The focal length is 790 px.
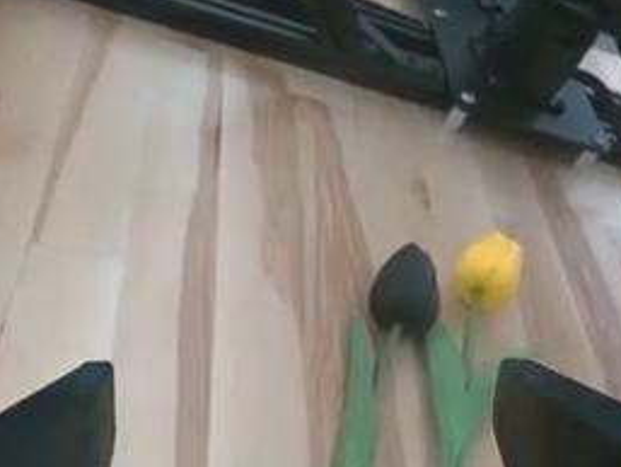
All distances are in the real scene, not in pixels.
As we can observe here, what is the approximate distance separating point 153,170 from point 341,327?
12.6cm

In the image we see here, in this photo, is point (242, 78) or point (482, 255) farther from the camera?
point (242, 78)

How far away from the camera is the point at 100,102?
0.422m

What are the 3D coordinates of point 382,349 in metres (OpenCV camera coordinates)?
(0.034, 0.056, 0.384)

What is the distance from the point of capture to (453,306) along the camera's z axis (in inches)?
16.77

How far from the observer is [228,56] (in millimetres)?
500

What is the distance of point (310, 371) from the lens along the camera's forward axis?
35.8cm

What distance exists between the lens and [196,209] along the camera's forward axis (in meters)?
0.398

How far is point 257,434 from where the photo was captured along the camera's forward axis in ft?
1.060

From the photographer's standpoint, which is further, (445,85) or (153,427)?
(445,85)

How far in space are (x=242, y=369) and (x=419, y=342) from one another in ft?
0.327

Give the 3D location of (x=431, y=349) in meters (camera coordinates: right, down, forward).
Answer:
(0.058, 0.057, 0.389)

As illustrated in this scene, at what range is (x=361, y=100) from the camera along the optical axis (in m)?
0.529

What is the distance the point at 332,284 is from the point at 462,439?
9.7 centimetres

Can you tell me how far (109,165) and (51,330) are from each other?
4.25 inches

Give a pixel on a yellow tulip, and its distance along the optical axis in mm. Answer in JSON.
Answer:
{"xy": [486, 269], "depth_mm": 413}

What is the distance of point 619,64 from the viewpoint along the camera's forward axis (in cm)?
71.3

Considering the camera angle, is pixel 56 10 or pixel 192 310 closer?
pixel 192 310
